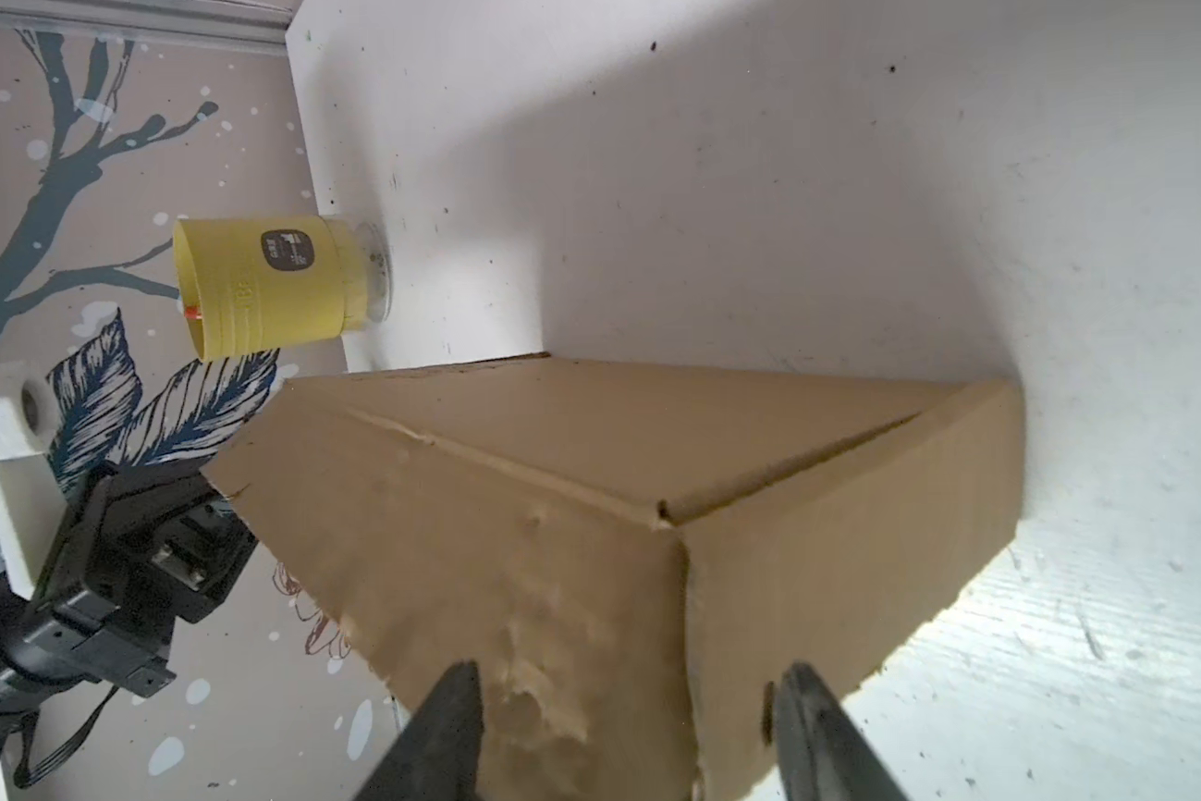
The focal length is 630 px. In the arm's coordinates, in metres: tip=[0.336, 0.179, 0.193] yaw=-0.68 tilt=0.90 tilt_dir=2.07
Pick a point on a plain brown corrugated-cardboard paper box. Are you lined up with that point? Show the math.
Plain brown corrugated-cardboard paper box: at (635, 535)
Where the gripper would land if lowered straight down: (701, 645)
Error right in the picture ≈ -0.013 m
Error up in the picture ≈ 0.015 m
Picture right, in the arm's axes = (cos(yaw), sin(yaw)) = (cos(-0.68), sin(-0.68)) = (0.778, -0.629)
Picture up, in the arm's axes = (-sin(yaw), cos(yaw)) = (0.629, 0.778)
Move = error right × picture right + error up × picture up = -0.013 × (0.778, -0.629) + 0.015 × (0.629, 0.778) = (-0.001, 0.020) m
Goal = tip + move = (0.336, 0.179) + (-0.001, 0.020) = (0.335, 0.199) m
Distance to move = √((-0.001)² + 0.020²) = 0.02002 m
Lined up (within 0.02 m)? 0.02002 ≥ 0.02, so no
